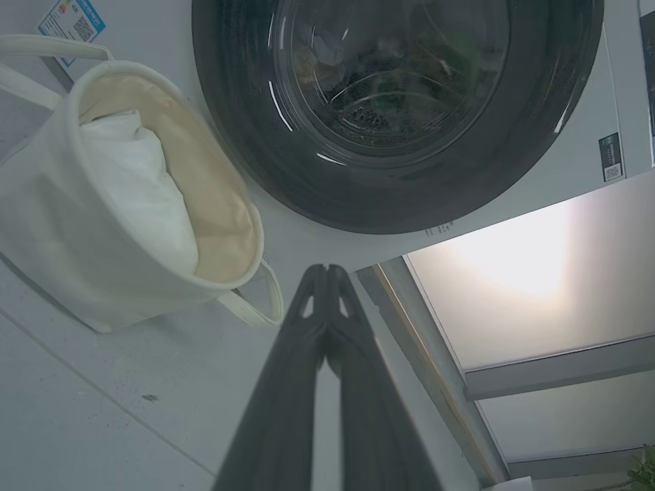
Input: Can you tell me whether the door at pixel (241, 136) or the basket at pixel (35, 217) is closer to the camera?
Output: For the door at pixel (241, 136) versus the basket at pixel (35, 217), closer to the camera is the basket.
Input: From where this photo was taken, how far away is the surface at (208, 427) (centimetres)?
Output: The z-distance from the camera to the surface at (208, 427) is 60 cm.
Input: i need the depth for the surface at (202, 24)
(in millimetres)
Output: The distance from the camera to the surface at (202, 24) is 415 mm.
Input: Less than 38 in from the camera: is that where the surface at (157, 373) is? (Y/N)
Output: Y
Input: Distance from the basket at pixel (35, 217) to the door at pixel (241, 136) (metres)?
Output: The segment joining the door at pixel (241, 136) and the basket at pixel (35, 217) has a length of 0.26 m.
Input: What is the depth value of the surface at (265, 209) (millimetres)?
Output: In camera coordinates, the surface at (265, 209) has a depth of 598 mm.
